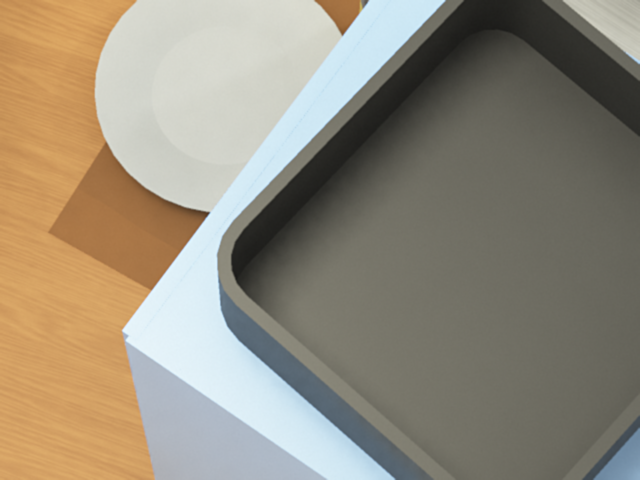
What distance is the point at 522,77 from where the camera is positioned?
1613mm

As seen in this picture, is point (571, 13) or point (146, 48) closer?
point (571, 13)

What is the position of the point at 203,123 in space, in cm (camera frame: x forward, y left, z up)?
(212.1, 9.2, 9.2)

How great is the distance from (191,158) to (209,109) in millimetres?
44

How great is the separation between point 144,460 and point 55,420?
7.6 centimetres

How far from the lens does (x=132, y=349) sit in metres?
1.575

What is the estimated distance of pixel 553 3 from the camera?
5.081 ft

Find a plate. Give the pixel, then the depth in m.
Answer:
(204,87), 2.130 m

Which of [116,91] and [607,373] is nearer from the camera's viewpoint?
[607,373]

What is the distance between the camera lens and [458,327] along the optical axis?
1.566 m

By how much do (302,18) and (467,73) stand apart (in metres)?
0.540

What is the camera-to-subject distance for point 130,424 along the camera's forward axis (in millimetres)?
2051

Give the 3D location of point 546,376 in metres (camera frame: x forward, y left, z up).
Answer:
(1.557, -0.132, -0.080)

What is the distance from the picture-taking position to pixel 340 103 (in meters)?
1.610

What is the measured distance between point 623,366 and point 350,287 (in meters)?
0.166

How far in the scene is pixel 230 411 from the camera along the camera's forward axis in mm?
1552

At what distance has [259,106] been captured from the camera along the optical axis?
2125mm
